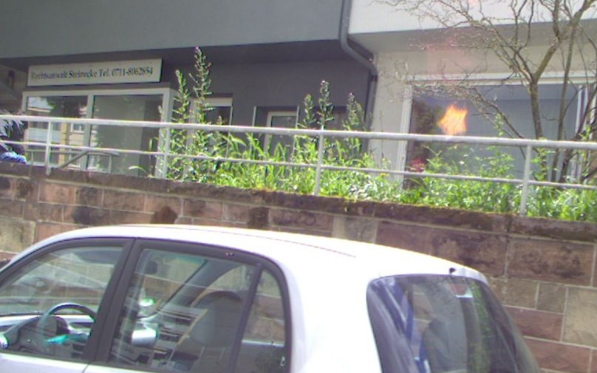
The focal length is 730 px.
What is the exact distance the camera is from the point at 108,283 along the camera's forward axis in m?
2.69

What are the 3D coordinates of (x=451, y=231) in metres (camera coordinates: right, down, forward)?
(0.93, 0.27, 4.39)

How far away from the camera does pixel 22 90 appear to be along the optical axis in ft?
56.4

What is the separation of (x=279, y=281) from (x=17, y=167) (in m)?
5.21

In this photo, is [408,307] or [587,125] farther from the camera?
[587,125]

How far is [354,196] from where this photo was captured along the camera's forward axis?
4967mm

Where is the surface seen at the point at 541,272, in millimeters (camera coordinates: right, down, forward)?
(1372, 460, 3968)

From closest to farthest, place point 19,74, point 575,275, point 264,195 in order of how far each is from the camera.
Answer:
point 575,275
point 264,195
point 19,74

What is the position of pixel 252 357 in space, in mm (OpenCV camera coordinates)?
(-232, 842, 3681)

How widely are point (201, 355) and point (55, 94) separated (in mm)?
12632

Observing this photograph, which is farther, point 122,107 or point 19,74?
point 19,74

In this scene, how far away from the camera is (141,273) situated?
2.72 meters

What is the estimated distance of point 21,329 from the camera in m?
3.43

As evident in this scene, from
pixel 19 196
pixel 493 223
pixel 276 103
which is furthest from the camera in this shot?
pixel 276 103

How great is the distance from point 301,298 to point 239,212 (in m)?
3.15

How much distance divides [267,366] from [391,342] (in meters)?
1.91

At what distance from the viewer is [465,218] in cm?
425

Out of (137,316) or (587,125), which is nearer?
(137,316)

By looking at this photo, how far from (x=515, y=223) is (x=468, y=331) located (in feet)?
4.15

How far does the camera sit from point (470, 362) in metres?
3.10

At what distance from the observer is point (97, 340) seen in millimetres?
3682

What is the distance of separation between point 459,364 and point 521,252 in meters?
1.33

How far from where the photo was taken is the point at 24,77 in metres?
17.2
